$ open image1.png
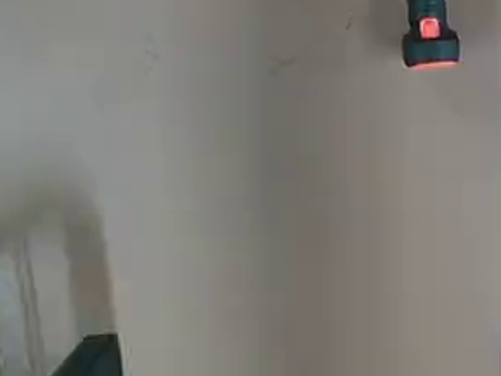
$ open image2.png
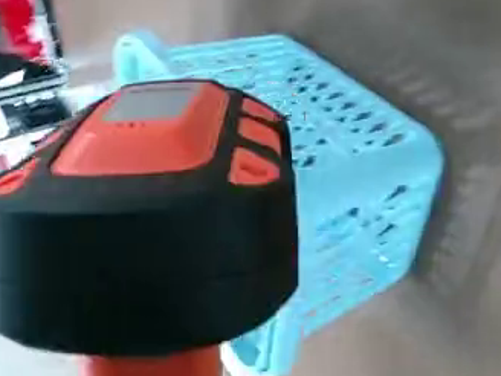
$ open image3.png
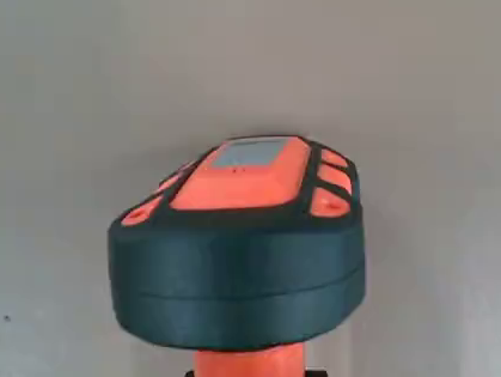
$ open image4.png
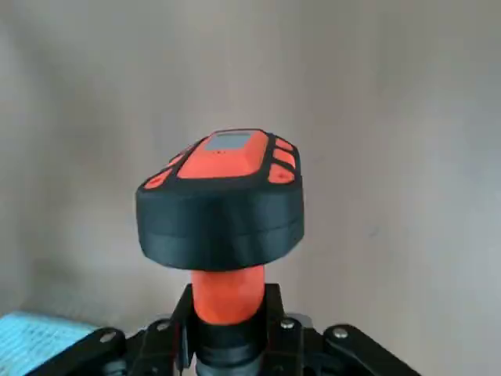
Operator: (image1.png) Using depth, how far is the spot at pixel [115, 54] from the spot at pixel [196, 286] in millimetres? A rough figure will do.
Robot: About 244 millimetres
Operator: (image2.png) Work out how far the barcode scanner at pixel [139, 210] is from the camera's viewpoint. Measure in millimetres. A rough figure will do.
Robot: About 104 millimetres
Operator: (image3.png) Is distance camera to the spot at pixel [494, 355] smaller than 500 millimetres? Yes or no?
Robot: Yes
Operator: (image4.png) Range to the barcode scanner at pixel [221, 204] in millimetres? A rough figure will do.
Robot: About 105 millimetres
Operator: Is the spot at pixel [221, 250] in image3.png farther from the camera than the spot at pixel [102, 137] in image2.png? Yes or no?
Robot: No
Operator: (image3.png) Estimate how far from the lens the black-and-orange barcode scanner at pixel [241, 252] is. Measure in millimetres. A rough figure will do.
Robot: About 104 millimetres
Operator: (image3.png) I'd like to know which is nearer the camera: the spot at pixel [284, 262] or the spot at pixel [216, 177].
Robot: The spot at pixel [284, 262]
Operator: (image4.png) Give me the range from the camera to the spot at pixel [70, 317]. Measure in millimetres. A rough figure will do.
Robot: About 545 millimetres
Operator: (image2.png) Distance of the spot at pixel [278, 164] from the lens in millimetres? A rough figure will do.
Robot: About 133 millimetres
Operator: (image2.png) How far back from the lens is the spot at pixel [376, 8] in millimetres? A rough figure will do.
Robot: About 395 millimetres
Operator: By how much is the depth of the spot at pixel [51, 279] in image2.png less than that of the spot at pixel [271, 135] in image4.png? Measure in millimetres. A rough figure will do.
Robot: 70 millimetres
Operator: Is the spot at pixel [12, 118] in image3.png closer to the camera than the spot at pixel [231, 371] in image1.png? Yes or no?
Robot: Yes
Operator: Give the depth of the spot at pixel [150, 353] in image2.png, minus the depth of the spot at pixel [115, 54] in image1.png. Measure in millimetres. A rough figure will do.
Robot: -550 millimetres
